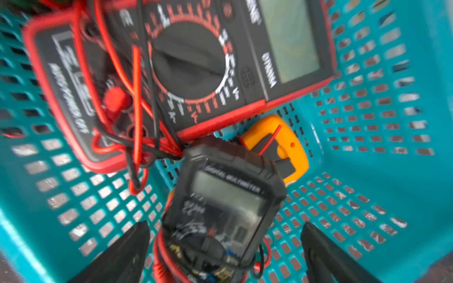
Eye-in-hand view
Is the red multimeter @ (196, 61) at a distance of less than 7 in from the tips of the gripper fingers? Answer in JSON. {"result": true}
